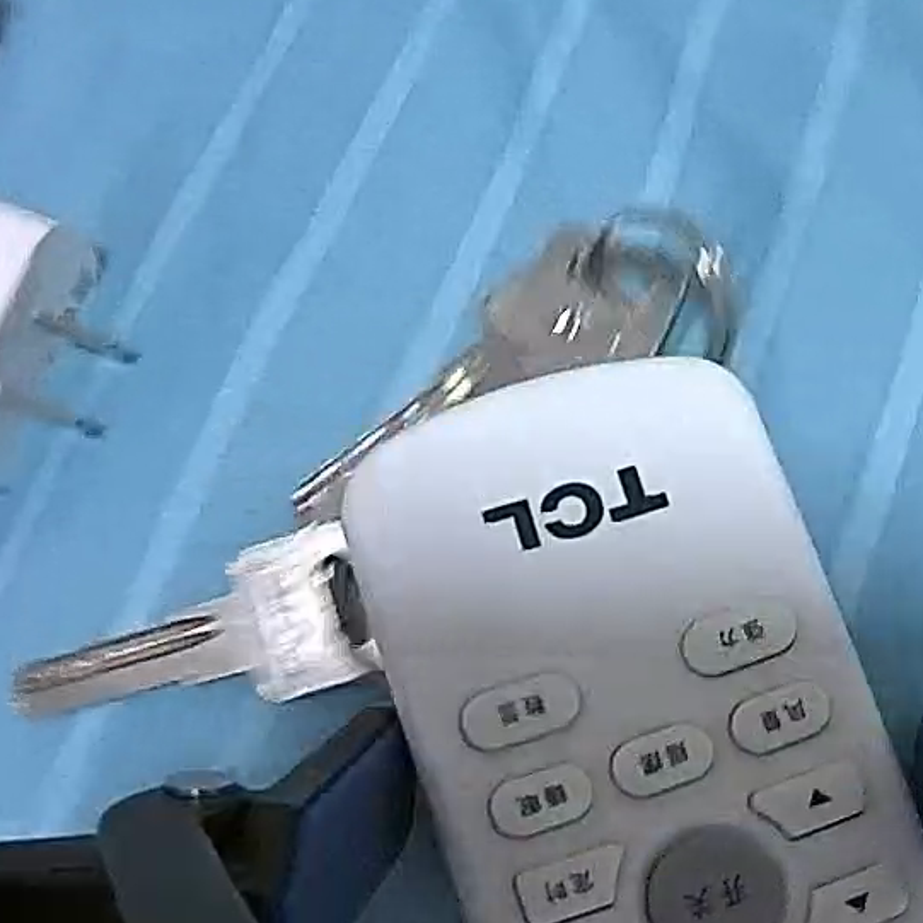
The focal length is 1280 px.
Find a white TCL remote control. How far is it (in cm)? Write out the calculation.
Location: (698, 886)
Endpoints: (445, 848), (871, 696)
Span in the image = √((871 - 445)² + (848 - 696)²) = 452 px
Real span ≈ 4.5 cm
Depth = focal length × real span / span in the image = 1280 × 4.5 / 452 = 12.7 cm
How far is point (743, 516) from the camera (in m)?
0.132
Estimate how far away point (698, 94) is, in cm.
18.8
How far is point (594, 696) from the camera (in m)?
0.125
